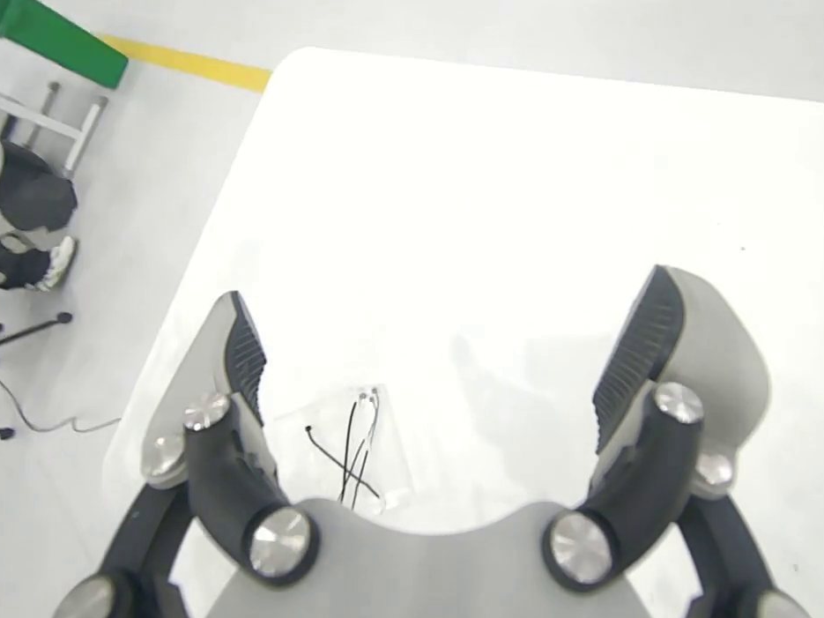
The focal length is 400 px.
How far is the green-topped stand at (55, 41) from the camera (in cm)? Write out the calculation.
True span ≈ 21.3 cm
Edge pixels: (47, 59), (66, 17)
Apparent span = √((66 - 47)² + (59 - 17)²) = 46 px
Distance from the camera = focal length · true span / apparent span = 400 · 21.3 / 46 = 185.2 cm
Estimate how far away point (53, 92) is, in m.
2.357
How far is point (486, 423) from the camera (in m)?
0.289
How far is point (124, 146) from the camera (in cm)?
192.2
